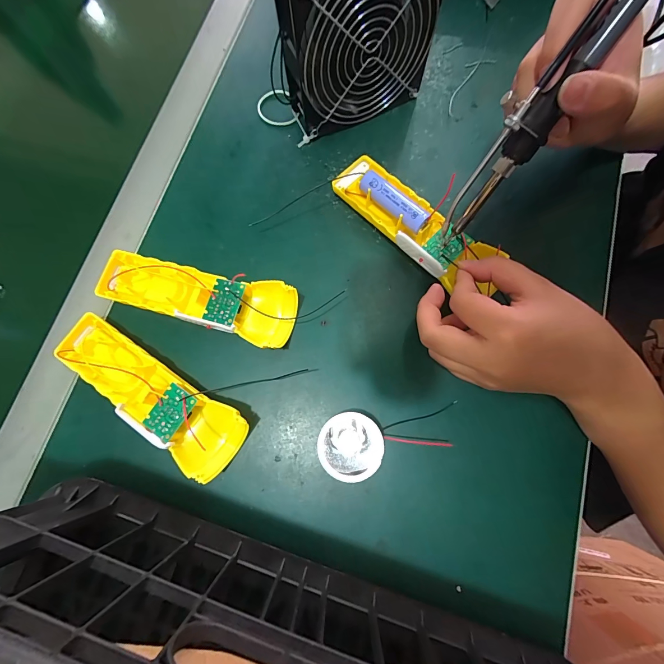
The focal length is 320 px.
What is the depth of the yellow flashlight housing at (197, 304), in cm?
25.8
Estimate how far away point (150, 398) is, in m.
0.231
